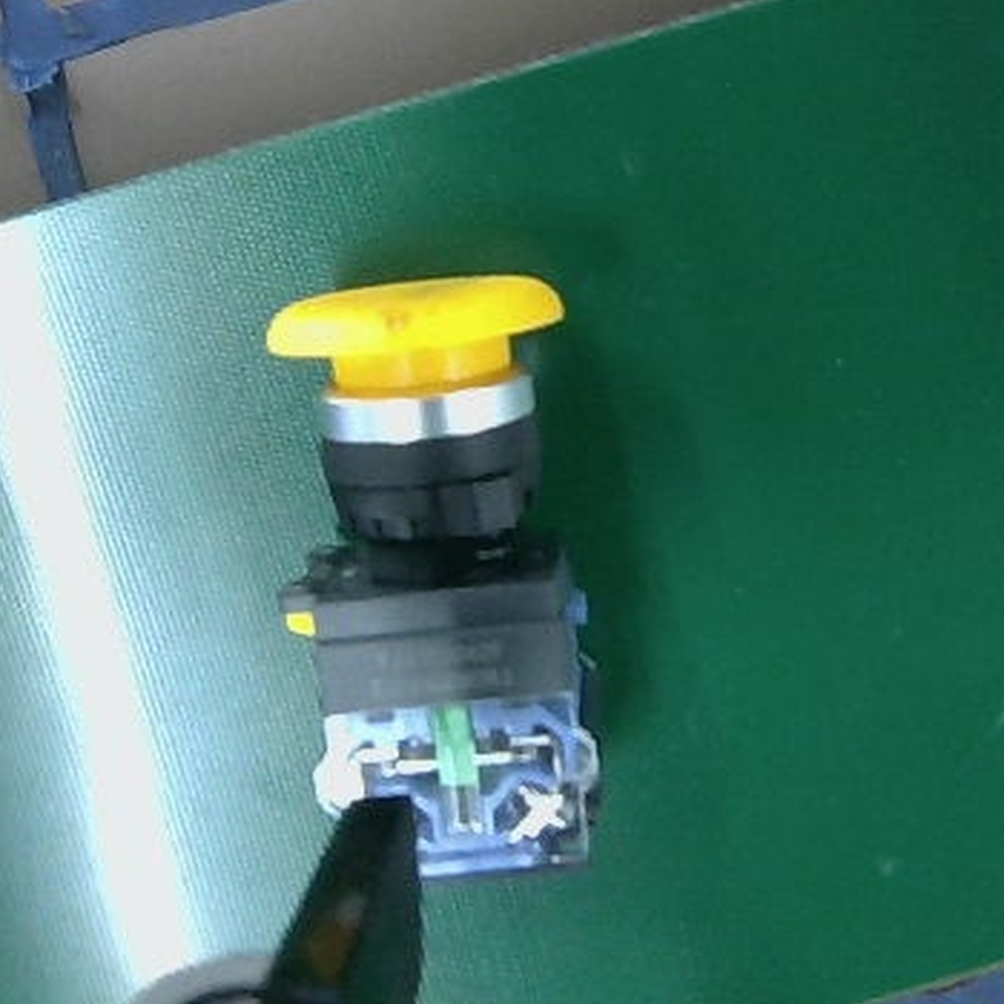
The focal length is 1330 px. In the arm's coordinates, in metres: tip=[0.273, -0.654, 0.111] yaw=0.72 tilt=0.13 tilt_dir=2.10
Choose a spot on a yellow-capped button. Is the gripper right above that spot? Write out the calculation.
Yellow-capped button: pixel (400, 337)
Where the gripper would land: (712, 745)
Offset right in the picture ≈ -0.042 m
Offset up in the picture ≈ 0.061 m
Picture right, in the arm's axes = (cos(yaw), sin(yaw)) = (cos(0.72), sin(0.72)) = (0.752, 0.659)
Picture up, in the arm's axes = (-sin(yaw), cos(yaw)) = (-0.659, 0.752)
Move = offset right × picture right + offset up × picture up = -0.042 × (0.752, 0.659) + 0.061 × (-0.659, 0.752) = (-0.072, 0.018) m
Goal = tip + move = (0.273, -0.654) + (-0.072, 0.018) = (0.201, -0.636) m
Distance to move = √((-0.072)² + 0.018²) = 0.074 m
Lined up (within 0.02 m)? 0.074 ≥ 0.02, so no
